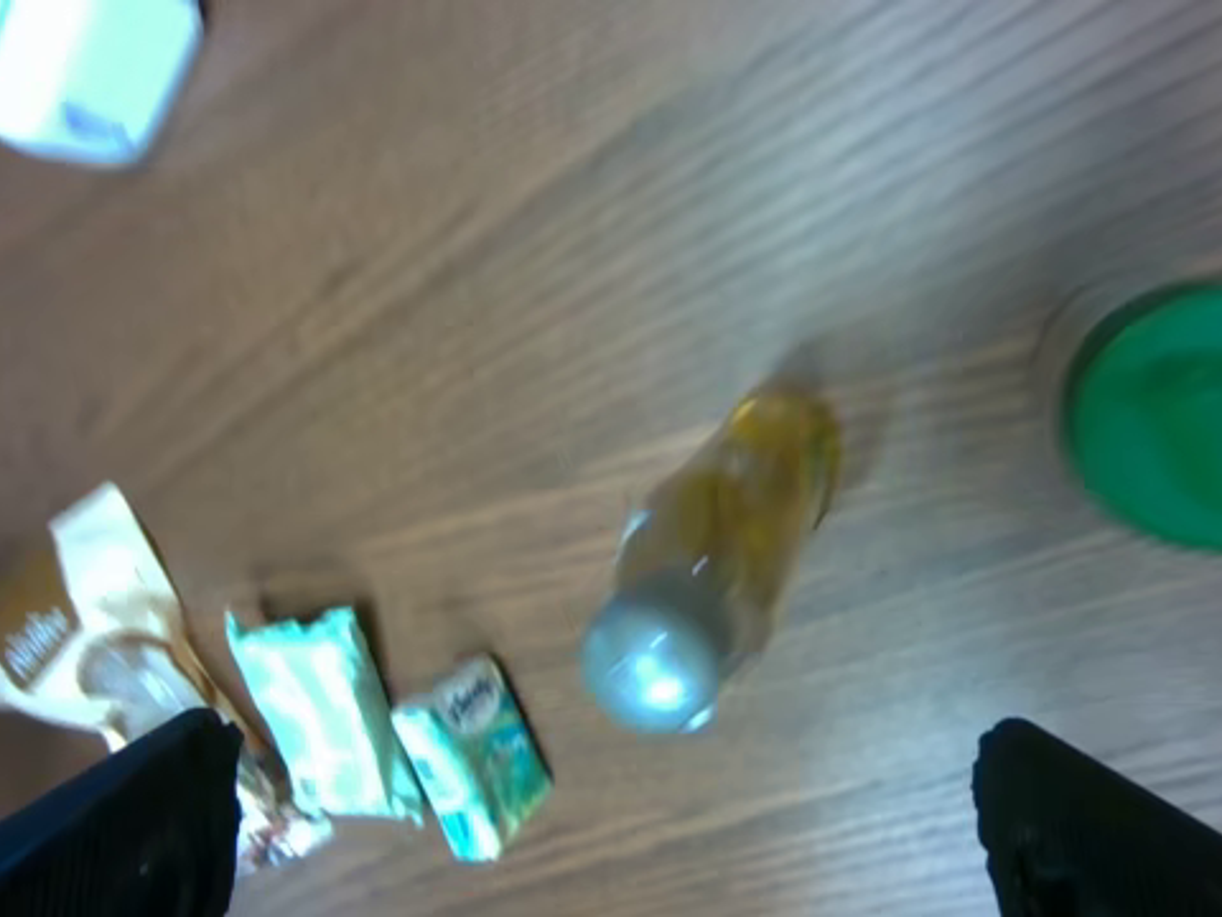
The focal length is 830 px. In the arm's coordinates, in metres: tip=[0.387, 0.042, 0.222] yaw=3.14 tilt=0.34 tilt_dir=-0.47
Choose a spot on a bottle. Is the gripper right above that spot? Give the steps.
Bottle: pixel (719, 531)
Going straight down, the gripper lands at: (821, 386)
Offset right in the image ≈ -0.012 m
Offset up in the image ≈ -0.014 m
Image right, in the arm's axes = (cos(yaw), sin(yaw)) = (cos(3.14), sin(3.14)) = (-1.000, 0.002)
Image up, in the arm's axes = (-sin(yaw), cos(yaw)) = (-0.002, -1.000)
Move = offset right · image right + offset up · image up = -0.012 · (-1.000, 0.002) + (-0.014) · (-0.002, -1.000) = (0.012, 0.014) m
Goal = tip + move = (0.387, 0.042) + (0.012, 0.014) = (0.399, 0.056) m
Length of the move = √(0.012² + 0.014²) = 0.018 m
Lined up (within 0.02 m)? 0.018 < 0.02, so yes
